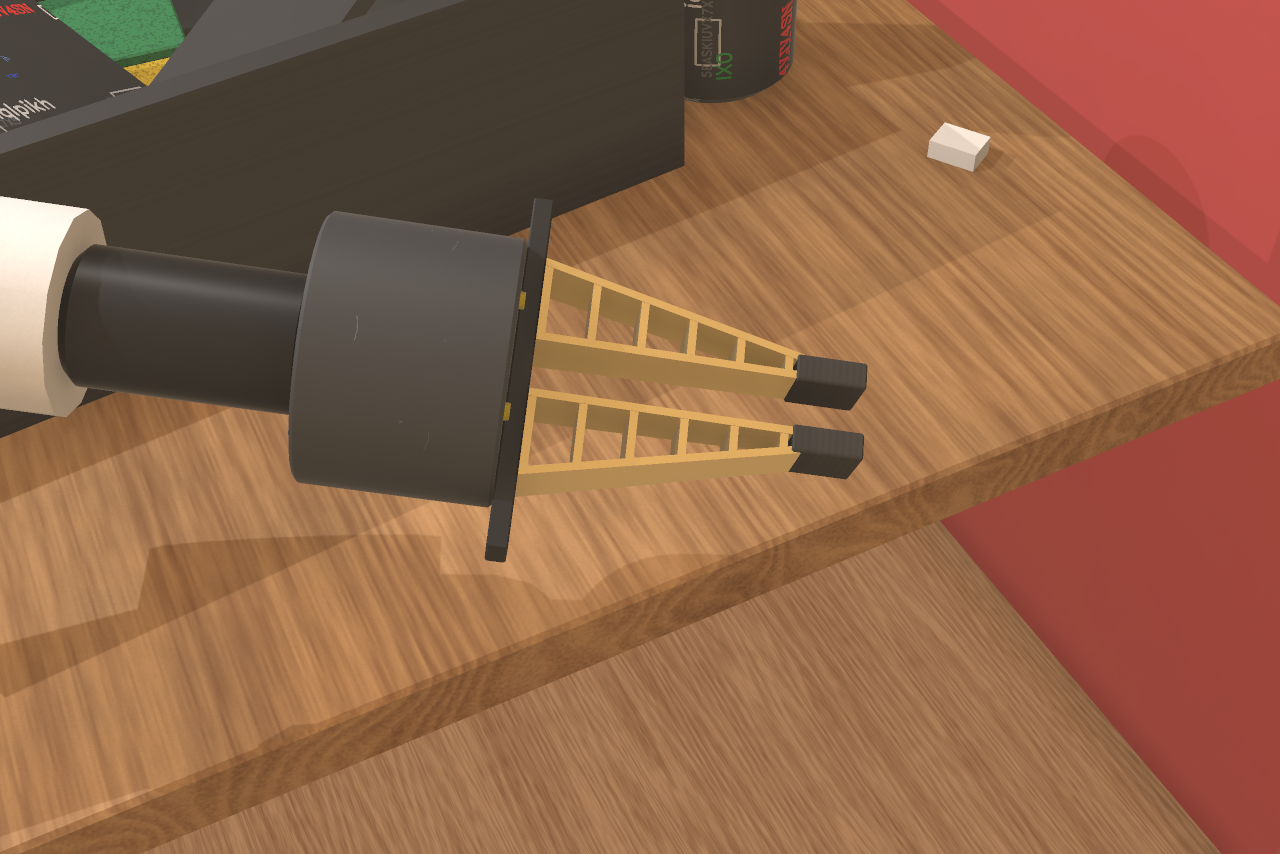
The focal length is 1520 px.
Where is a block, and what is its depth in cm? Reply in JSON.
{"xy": [958, 147], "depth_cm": 70.4}
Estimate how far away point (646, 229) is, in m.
0.682
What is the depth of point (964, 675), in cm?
126.6
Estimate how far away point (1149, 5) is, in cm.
91.0
